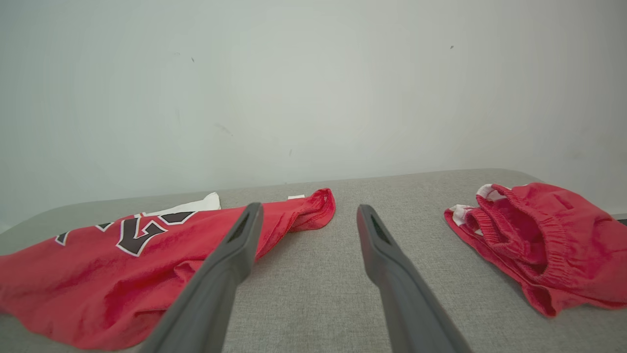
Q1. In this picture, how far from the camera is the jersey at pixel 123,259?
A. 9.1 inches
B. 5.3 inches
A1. A.

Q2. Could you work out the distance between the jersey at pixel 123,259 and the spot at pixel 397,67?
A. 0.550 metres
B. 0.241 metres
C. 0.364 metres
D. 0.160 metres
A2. A.

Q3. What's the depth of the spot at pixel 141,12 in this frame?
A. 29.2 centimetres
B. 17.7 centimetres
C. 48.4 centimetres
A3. C.

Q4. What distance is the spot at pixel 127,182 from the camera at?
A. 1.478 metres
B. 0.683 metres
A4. B.

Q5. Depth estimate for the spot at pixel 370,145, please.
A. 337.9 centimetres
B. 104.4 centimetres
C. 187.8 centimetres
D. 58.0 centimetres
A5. D.

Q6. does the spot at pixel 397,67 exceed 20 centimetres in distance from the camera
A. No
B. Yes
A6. B.

